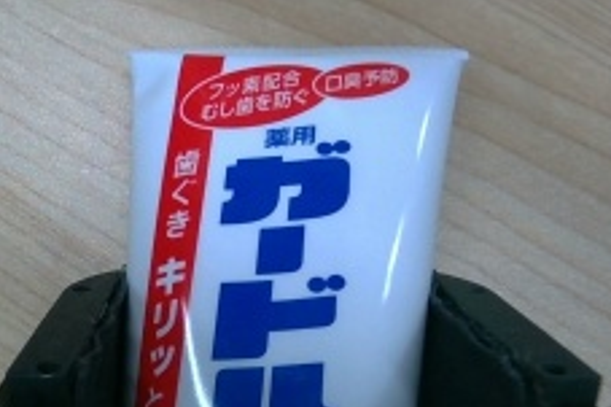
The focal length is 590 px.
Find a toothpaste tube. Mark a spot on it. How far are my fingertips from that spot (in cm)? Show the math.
Where the fingertips would meet: at (265, 311), depth ≈ 11.2 cm
Toothpaste tube: at (289, 138), depth ≈ 9.6 cm
Forward = object depth − fingertip depth = 9.6 − 11.2 = -1.6 cm
Right of the fingertips ≈ 0.3 cm
Down from the fingertips ≈ -2.9 cm
Distance = √(forward² + right² + down²) = √((-1.6)² + 0.3² + (-2.9)²) = 3.3 cm
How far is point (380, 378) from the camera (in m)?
0.08
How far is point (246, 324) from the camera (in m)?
0.09
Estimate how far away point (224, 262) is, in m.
0.09
